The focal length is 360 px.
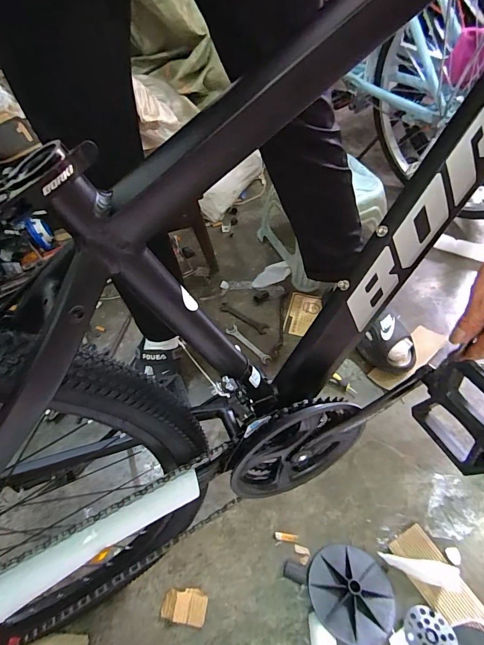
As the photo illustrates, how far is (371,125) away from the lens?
1378mm

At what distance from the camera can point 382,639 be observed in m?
0.532

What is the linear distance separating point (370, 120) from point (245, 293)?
0.956 meters

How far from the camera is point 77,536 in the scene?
14.31 inches

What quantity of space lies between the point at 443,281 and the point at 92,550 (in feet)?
3.223

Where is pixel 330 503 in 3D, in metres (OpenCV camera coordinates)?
(0.167, 0.342, 0.672)

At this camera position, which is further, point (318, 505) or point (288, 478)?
point (318, 505)

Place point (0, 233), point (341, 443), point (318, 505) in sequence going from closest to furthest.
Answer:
1. point (341, 443)
2. point (318, 505)
3. point (0, 233)

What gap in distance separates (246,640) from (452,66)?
127.7cm

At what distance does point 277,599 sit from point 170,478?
0.386 m

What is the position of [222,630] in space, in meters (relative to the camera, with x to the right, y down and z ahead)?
(-0.032, 0.495, 0.573)

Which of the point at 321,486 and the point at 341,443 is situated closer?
the point at 341,443

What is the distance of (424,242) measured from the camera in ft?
1.137

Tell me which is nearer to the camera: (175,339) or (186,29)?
(175,339)

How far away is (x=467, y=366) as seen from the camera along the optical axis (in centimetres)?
34.0

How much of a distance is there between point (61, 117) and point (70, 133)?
0.060ft

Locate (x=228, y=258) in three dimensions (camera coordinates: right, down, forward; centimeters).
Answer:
(-3.9, -19.1, 105.4)

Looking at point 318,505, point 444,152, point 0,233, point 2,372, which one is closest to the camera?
point 2,372

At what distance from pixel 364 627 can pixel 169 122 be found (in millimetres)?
1213

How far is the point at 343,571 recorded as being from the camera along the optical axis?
0.597m

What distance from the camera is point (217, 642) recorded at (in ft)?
1.855

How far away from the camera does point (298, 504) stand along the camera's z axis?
67.6cm

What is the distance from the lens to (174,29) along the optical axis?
1.100m
